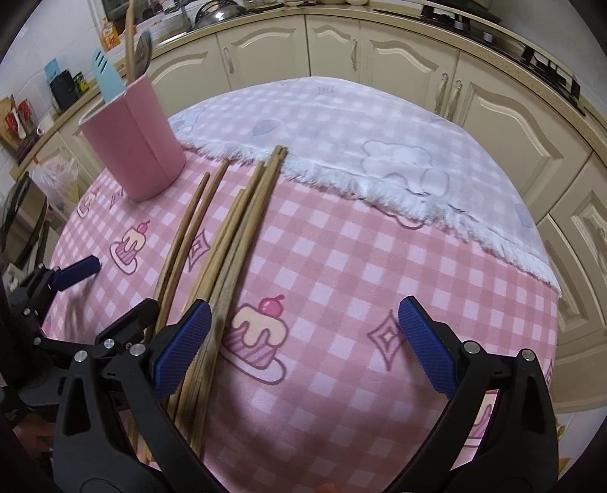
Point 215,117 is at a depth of 261 millimeters.
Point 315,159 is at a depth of 196 millimeters.
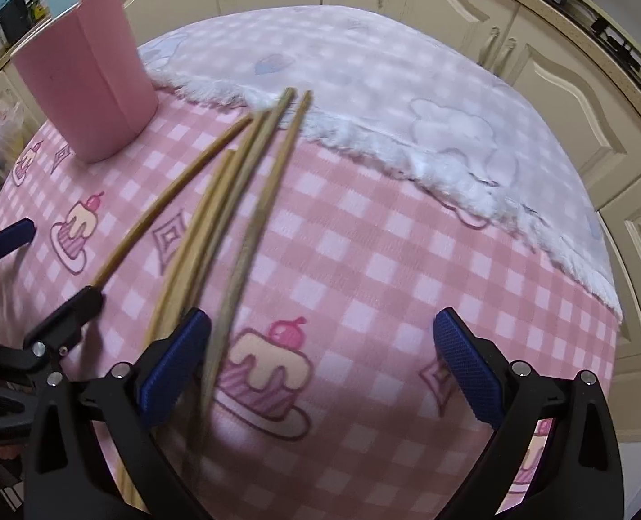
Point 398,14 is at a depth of 550 millimeters.
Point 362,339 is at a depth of 114 millimeters.
